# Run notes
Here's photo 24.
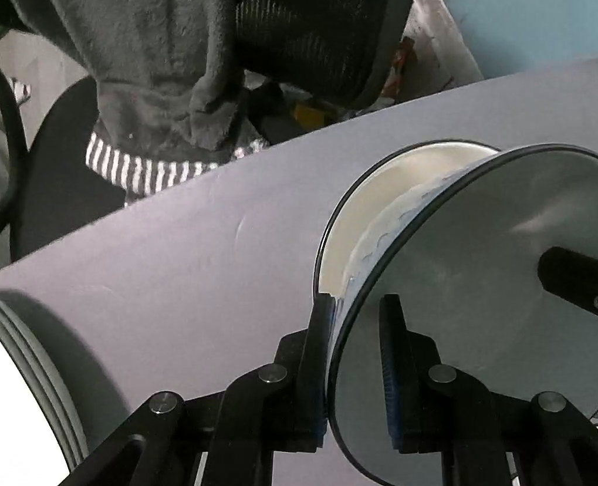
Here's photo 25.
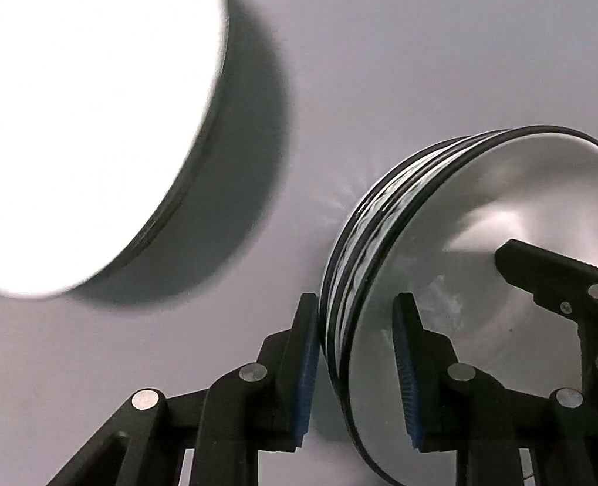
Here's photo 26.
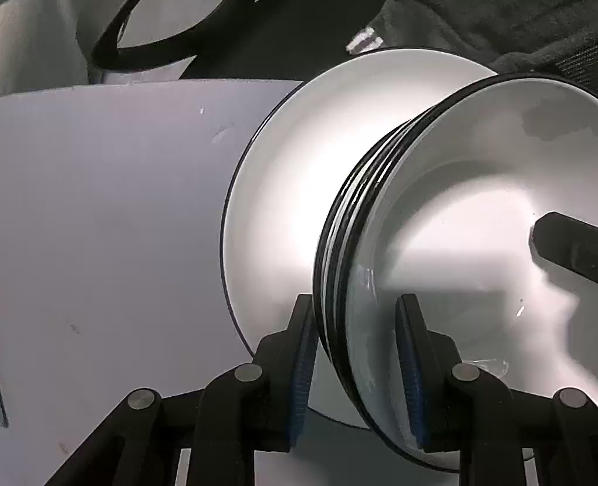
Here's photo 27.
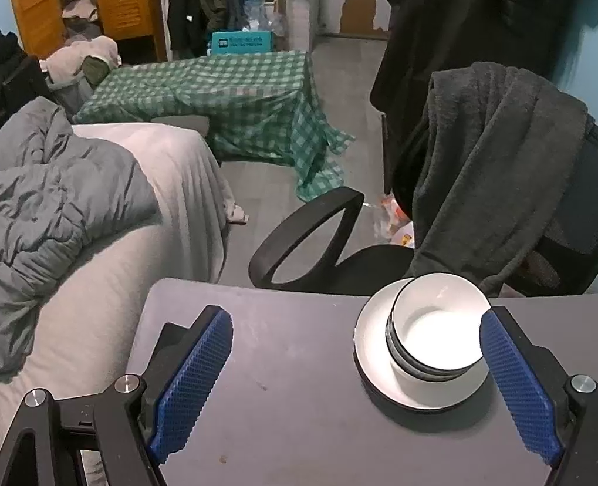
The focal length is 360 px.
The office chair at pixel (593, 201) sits 42.5 cm from the camera.
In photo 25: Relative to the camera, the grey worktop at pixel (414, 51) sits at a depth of 13.6 cm.
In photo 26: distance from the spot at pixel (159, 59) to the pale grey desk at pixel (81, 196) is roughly 23.3 cm
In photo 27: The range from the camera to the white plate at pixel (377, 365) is 35.8 cm.
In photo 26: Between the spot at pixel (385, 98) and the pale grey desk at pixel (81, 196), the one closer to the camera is the spot at pixel (385, 98).
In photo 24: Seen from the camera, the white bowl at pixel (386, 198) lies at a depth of 12.1 cm.
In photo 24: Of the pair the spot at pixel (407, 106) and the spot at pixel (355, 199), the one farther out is the spot at pixel (407, 106).
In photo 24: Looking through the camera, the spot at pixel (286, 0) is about 20.5 cm away.
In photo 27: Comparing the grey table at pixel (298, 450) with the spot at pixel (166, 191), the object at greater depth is the spot at pixel (166, 191).
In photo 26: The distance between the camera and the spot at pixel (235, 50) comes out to 36.4 cm.
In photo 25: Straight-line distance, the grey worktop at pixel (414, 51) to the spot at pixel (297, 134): 6.5 cm.
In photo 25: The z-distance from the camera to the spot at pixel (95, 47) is 11.6 cm.
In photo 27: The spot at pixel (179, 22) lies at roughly 162.7 cm from the camera.
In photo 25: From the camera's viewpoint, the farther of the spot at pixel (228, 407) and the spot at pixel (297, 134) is the spot at pixel (297, 134).
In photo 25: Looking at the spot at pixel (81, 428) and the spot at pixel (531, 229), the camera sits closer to the spot at pixel (531, 229).
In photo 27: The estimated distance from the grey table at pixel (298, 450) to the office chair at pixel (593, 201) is 55.7 cm.
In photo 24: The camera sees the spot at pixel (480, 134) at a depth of 15.6 cm.
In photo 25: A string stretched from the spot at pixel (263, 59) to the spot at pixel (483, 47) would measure 10.4 cm.
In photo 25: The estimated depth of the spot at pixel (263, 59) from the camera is 13.4 cm.
